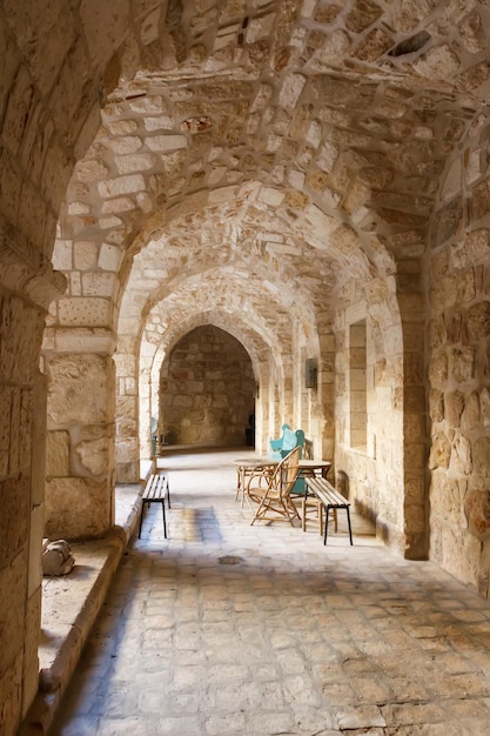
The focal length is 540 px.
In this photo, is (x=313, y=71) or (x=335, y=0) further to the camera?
(x=313, y=71)

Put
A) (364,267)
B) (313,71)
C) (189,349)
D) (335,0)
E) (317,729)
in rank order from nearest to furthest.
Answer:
(317,729) → (335,0) → (313,71) → (364,267) → (189,349)

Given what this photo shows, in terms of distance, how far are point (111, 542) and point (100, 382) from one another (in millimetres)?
1085

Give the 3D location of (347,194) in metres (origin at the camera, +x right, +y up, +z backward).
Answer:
(0.74, 1.26, -3.96)

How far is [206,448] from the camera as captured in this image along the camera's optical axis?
1280cm

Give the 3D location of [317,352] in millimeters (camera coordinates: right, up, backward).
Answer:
(913, 199, -6820)

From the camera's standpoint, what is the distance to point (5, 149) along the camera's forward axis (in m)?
1.25

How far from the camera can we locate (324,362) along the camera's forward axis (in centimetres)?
677

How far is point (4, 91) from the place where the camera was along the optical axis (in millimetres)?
1153

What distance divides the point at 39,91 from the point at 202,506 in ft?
17.9

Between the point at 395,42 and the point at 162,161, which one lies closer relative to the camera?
the point at 395,42

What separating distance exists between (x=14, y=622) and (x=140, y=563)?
246cm

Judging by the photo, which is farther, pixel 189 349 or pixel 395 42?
pixel 189 349

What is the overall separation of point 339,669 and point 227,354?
11715 mm

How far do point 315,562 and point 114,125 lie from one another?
3.26 meters

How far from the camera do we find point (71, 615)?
8.22ft

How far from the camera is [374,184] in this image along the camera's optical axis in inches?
148

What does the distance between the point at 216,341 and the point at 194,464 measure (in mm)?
4589

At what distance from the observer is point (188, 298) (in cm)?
916

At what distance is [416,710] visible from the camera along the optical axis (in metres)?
2.09

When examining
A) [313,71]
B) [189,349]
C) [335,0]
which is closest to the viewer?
[335,0]

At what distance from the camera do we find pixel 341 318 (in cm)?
635

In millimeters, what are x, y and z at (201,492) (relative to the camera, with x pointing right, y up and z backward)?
(-579, -1651, -7246)
